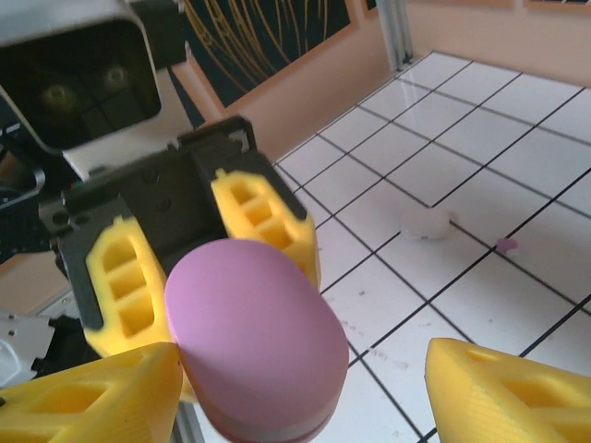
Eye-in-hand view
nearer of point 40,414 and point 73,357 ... Point 40,414
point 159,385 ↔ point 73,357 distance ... 0.393 m
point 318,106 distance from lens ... 0.777 m
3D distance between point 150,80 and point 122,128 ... 0.020 m
